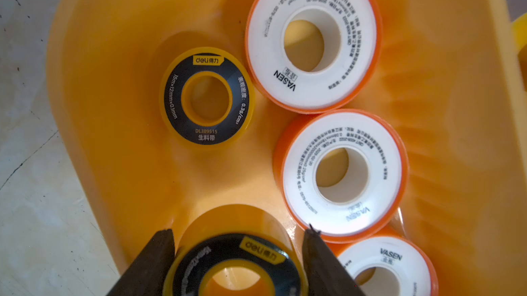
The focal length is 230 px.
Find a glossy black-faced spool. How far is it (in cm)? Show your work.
Location: (257, 252)
Opposite edges: (172, 265), (301, 265)
Span in the image = 301 - 172 = 129 px
True span ≈ 4.4 cm
Depth = focal length * true span / span in the image = 230 * 4.4 / 129 = 7.8 cm
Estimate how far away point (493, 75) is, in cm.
9.0
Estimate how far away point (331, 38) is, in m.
0.12
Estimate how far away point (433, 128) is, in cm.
12.0
